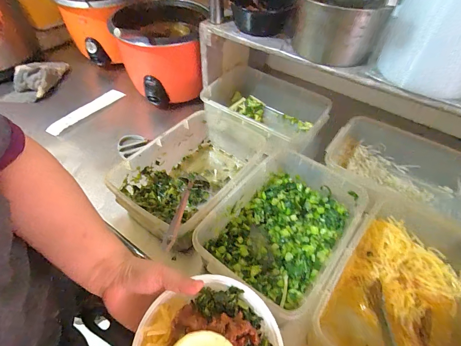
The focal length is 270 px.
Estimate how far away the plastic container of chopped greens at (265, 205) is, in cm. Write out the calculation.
Opposite edges: (327, 167), (242, 282)
Actual span ≈ 27.0 cm
Span in pixels = √((327 − 242)² + (282 − 167)²) = 143 px
Distance from the camera = focal length × actual span / span in pixels = 270 × 27.0 / 143 = 51.0 cm
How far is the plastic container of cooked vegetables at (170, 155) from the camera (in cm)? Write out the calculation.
Opposite edges: (228, 118), (140, 225)
Actual span ≈ 31.0 cm
Span in pixels = √((228 − 140)² + (225 − 118)²) = 139 px
Distance from the camera = focal length × actual span / span in pixels = 270 × 31.0 / 139 = 60.2 cm
